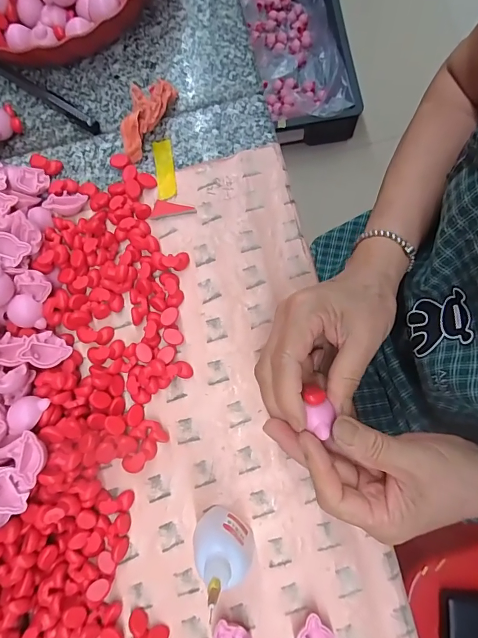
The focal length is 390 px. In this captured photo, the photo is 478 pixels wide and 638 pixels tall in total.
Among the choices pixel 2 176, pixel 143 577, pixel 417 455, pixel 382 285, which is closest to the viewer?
pixel 417 455

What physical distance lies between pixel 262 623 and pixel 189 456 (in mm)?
131

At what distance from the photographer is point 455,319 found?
0.954ft

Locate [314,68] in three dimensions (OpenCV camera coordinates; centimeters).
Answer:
(23.4, -77.3, 118.3)

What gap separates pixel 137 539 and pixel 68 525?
0.178 ft

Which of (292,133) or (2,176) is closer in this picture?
(2,176)

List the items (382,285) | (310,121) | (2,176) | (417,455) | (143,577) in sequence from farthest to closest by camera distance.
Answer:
(310,121) > (2,176) > (143,577) > (382,285) > (417,455)

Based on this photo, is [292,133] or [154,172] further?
[292,133]

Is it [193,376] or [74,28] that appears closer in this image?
[193,376]

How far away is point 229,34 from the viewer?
1.296 ft

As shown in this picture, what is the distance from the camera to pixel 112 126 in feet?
1.281

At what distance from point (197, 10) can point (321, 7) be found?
104.4cm

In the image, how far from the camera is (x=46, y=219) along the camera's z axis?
1.180ft

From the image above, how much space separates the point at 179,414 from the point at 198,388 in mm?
26

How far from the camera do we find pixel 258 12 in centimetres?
123.9

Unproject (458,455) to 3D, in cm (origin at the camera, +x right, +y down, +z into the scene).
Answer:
(14.1, 8.6, 25.3)

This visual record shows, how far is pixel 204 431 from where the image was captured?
324 mm

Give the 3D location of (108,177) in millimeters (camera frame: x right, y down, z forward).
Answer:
(-125, -136, 374)

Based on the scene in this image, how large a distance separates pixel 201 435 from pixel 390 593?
183mm

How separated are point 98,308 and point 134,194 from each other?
0.352ft

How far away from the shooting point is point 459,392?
0.886 feet

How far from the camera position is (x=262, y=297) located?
0.338 meters

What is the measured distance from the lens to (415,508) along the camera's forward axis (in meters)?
0.249
